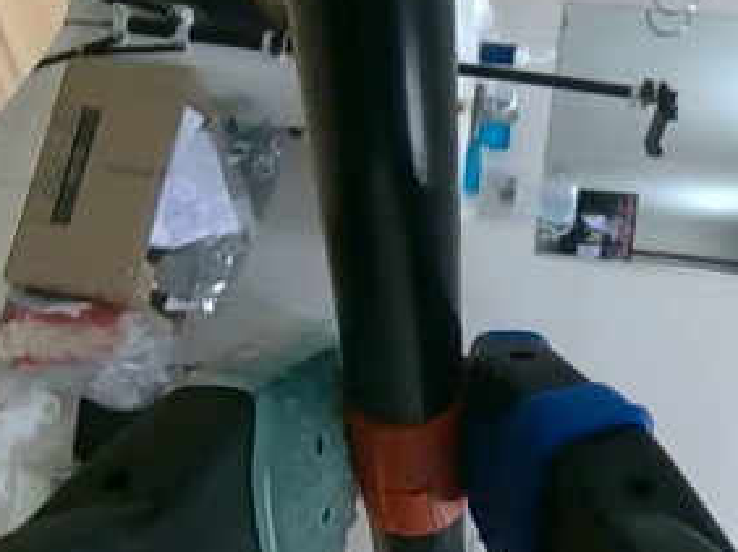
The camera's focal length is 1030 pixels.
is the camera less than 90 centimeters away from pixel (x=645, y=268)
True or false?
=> False.
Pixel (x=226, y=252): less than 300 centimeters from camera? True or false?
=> True.
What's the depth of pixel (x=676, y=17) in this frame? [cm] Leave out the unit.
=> 230
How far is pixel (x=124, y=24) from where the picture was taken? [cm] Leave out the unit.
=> 159
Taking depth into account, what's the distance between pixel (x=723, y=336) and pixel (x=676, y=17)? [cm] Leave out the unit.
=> 74
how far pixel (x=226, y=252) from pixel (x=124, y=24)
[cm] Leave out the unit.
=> 61
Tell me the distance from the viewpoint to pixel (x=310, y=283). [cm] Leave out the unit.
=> 243
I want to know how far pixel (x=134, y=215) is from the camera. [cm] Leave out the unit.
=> 195
